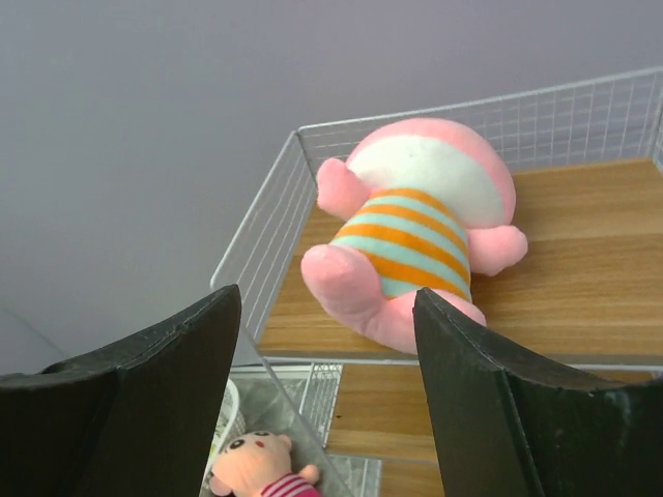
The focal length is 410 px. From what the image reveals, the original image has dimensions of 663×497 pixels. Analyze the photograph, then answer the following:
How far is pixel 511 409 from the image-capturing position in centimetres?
6.3

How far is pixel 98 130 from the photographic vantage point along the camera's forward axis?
45.1 centimetres

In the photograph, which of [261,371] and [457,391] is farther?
[261,371]

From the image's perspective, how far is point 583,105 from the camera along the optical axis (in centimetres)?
32.1

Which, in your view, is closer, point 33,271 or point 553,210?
point 553,210

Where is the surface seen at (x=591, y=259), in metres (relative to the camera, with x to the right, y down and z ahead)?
(0.167, 0.009, 0.268)

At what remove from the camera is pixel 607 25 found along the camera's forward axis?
308mm

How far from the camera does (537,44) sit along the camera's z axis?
0.33 metres

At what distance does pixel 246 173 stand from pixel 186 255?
0.620ft

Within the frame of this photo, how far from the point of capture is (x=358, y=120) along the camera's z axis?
364mm

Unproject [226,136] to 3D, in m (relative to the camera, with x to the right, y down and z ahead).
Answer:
(-0.120, -0.117, 0.430)

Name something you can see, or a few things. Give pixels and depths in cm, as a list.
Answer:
- striped piglet (414, 223): 22.9 cm
- shelf (580, 280): 25.8 cm

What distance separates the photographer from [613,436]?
45mm

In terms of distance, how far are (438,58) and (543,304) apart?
22.0 cm

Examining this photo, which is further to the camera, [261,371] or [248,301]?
[261,371]

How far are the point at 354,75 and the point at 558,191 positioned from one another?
0.654 ft

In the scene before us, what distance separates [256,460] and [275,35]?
528 millimetres

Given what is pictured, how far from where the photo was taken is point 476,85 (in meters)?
0.35
